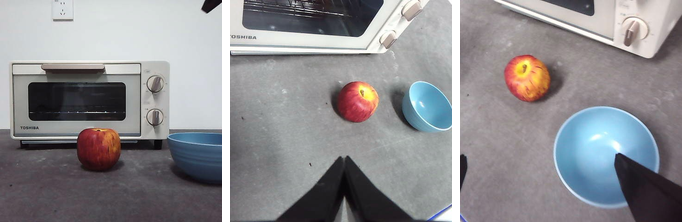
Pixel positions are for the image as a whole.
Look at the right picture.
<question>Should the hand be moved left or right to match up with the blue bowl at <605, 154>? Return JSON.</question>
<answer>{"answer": "right"}</answer>
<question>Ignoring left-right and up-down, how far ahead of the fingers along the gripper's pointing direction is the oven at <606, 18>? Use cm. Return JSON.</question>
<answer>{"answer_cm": 23.2}</answer>
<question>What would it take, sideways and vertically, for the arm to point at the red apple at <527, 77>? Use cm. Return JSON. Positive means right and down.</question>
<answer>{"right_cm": -2.1, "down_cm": -0.4}</answer>
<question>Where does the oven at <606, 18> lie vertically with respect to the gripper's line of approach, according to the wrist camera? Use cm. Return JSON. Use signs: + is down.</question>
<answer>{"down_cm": -8.6}</answer>
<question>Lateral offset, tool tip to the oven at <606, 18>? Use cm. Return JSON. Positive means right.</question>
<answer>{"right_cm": 9.6}</answer>
